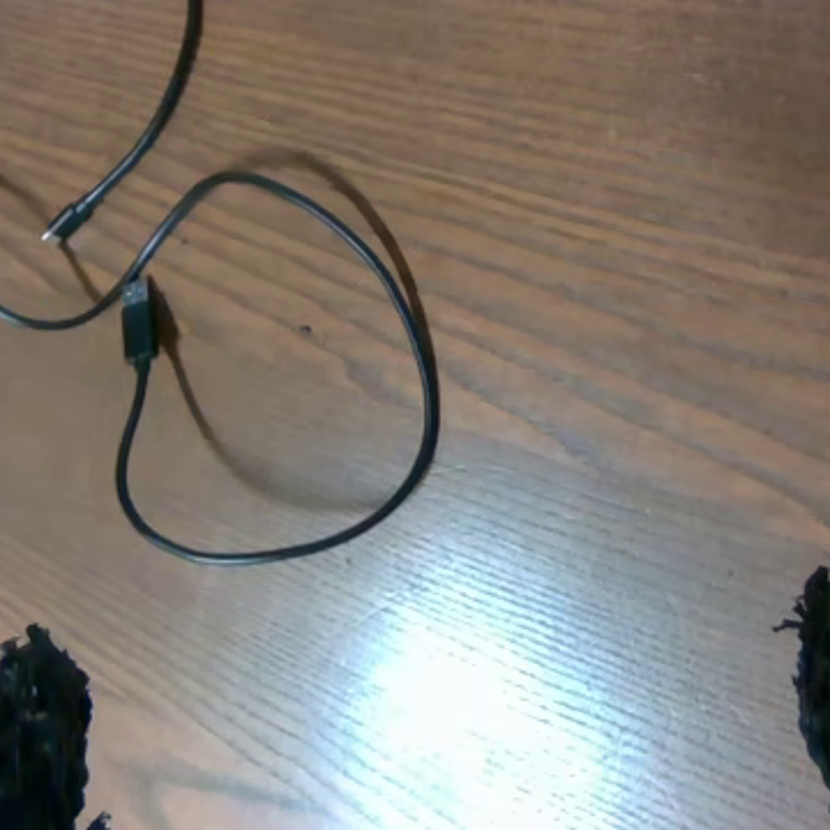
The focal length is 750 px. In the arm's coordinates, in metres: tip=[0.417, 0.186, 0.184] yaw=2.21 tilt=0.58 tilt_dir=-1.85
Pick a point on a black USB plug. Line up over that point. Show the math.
Black USB plug: pixel (137, 296)
Where the gripper would land: (605, 518)
Gap right in the image ~ -0.209 m
Gap up in the image ~ 0.092 m
Image right, in the arm's axes = (cos(yaw), sin(yaw)) = (cos(2.21), sin(2.21)) = (-0.597, 0.803)
Image up, in the arm's axes = (-sin(yaw), cos(yaw)) = (-0.803, -0.597)
Move = gap right * image right + gap up * image up = -0.209 * (-0.597, 0.803) + 0.092 * (-0.803, -0.597) = (0.051, -0.223) m
New position = tip + move = (0.417, 0.186) + (0.051, -0.223) = (0.468, -0.037) m
Length of the move = sqrt(0.051**2 + (-0.223)**2) = 0.229 m
Lined up before the move (within 0.02 m)? 0.229 >= 0.02, so no
